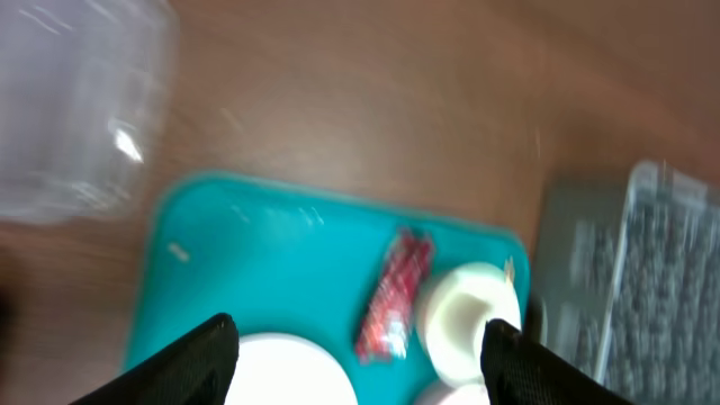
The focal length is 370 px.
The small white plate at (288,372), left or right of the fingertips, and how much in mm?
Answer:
With respect to the gripper tips, the lateral displacement of the small white plate at (288,372) is 69 millimetres to the left.
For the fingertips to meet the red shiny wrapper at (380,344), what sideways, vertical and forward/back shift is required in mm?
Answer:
The arm brings its fingertips to the red shiny wrapper at (380,344) by translating the gripper 20 millimetres to the right, 223 millimetres down and 202 millimetres forward.
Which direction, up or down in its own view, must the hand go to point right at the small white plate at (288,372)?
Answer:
To point straight at the small white plate at (288,372), the robot's hand shifts in its camera picture down.
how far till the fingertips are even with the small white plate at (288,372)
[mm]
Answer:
Depth-wise, along the approach, the small white plate at (288,372) lies in front of the fingers by 171 millimetres.
